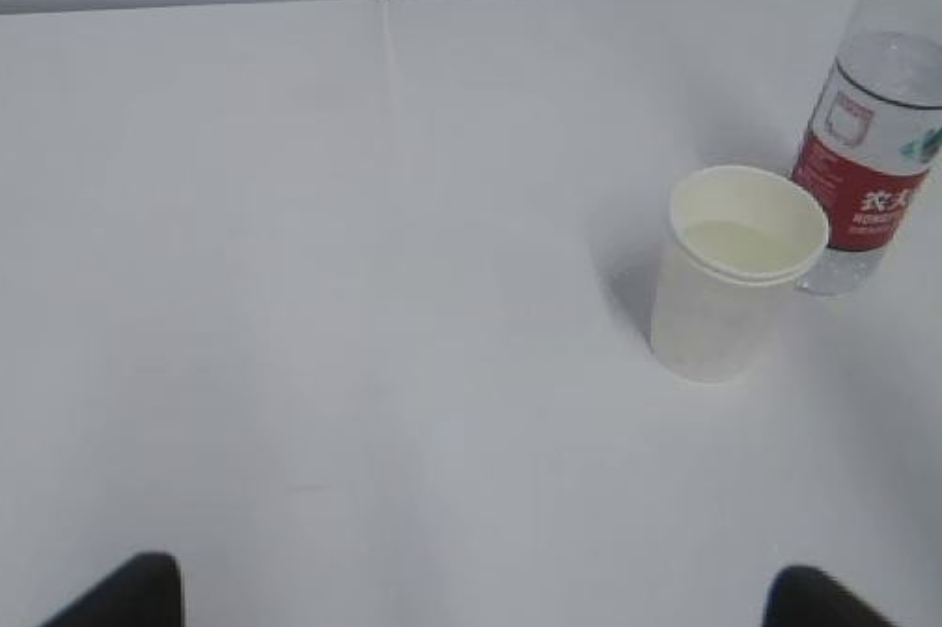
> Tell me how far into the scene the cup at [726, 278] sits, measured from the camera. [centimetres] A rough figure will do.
40 centimetres
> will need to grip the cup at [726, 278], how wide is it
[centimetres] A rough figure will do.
6 centimetres
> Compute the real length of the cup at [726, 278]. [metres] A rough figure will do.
0.10 metres
